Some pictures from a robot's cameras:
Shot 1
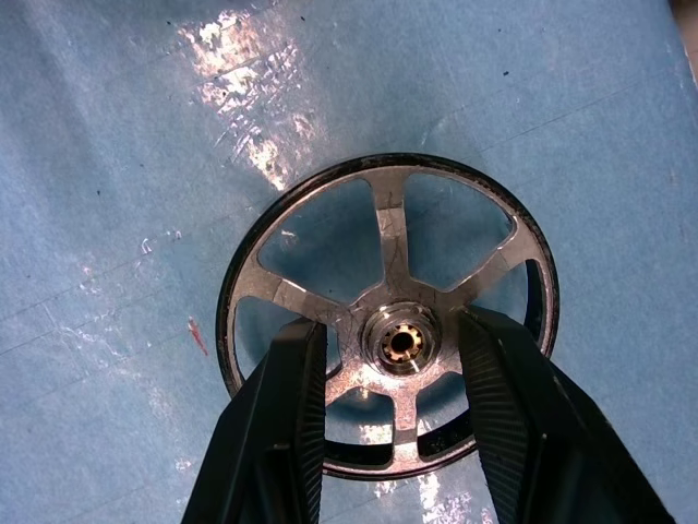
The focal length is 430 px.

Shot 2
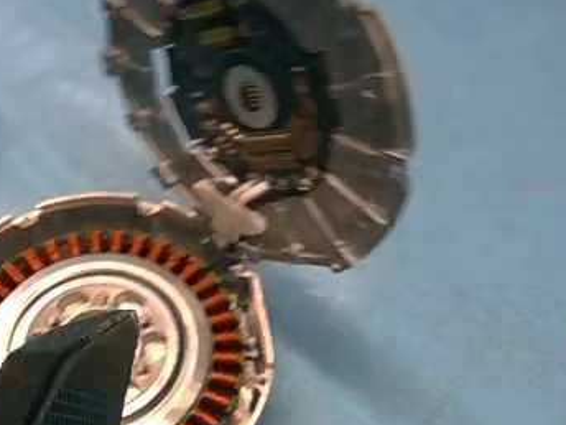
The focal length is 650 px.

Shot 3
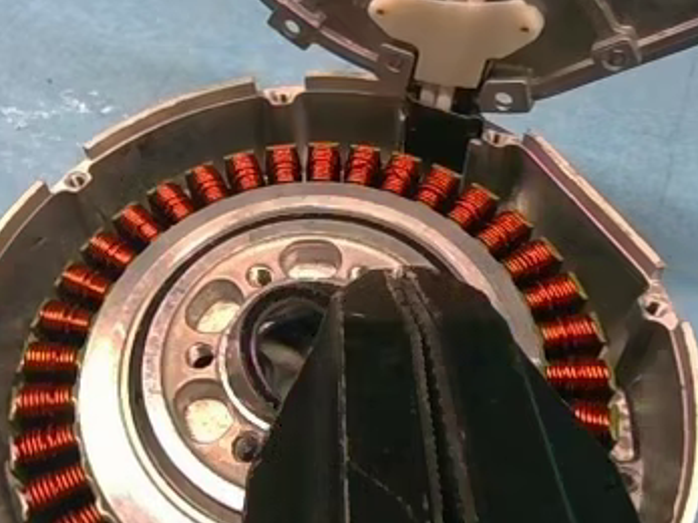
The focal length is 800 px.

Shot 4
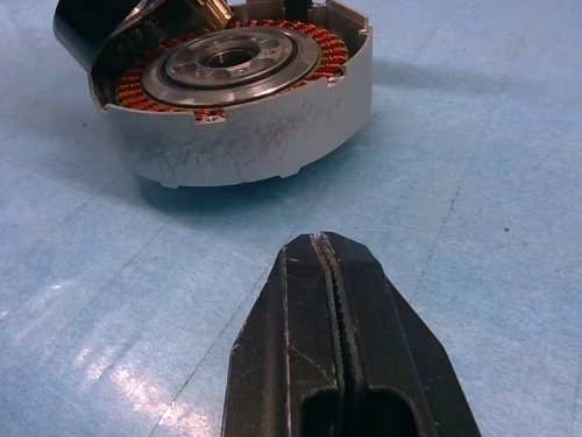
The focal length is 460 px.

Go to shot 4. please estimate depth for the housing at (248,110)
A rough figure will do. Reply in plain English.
The camera is separated from the housing at (248,110) by 120mm.
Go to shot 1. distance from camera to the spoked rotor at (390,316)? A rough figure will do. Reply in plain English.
Relative to the camera, the spoked rotor at (390,316) sits at a depth of 104mm.
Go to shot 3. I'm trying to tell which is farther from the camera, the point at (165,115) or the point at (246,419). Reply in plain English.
Between the point at (165,115) and the point at (246,419), the greater distance from the camera belongs to the point at (165,115).
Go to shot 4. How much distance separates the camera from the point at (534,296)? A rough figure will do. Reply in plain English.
Judging by eye, the point at (534,296) is 119mm from the camera.
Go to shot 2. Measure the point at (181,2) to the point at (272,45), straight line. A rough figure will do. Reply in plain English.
The point at (181,2) and the point at (272,45) are 26mm apart.
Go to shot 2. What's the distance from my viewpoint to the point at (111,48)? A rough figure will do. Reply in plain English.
Measured from the camera, the point at (111,48) is 180mm away.
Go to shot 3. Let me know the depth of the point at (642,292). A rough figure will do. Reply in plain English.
The camera depth at the point at (642,292) is 109mm.
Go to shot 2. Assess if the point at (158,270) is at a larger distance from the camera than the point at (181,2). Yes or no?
yes
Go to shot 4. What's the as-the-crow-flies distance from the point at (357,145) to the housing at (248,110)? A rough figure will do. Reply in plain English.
Straight-line distance, the point at (357,145) to the housing at (248,110): 60mm.
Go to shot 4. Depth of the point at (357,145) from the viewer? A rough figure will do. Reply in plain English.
The camera sees the point at (357,145) at a depth of 168mm.
